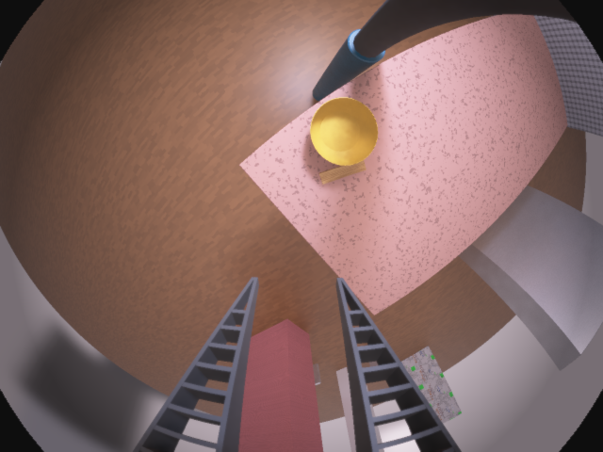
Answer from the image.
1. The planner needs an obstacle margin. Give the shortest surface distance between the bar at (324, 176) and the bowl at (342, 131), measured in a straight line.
0.020 metres
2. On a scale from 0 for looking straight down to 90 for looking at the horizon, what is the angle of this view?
25°
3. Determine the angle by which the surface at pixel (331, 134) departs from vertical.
90°
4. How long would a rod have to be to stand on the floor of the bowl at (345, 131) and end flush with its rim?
0.043 metres
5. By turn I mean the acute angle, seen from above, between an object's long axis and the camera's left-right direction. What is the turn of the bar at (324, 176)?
20°
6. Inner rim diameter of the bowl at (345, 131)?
0.139 metres
